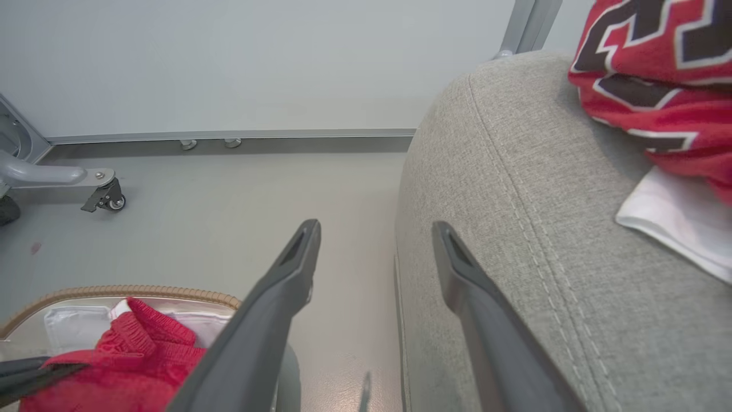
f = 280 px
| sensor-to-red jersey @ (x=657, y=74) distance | 0.114 m |
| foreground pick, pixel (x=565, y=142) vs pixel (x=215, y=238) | pixel (x=565, y=142) |
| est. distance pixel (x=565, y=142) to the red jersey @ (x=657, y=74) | 0.047 m |
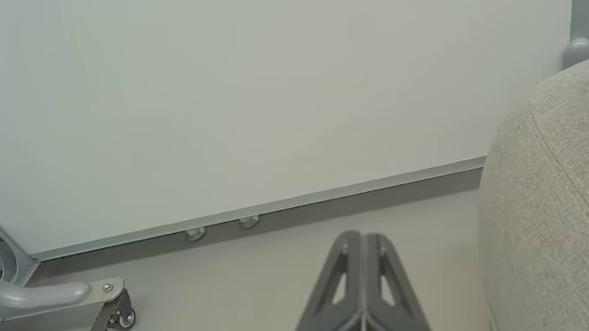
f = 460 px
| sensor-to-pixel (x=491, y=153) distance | 0.384 m |
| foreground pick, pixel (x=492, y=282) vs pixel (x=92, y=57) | pixel (x=492, y=282) |
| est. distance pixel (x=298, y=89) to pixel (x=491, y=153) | 0.333 m |
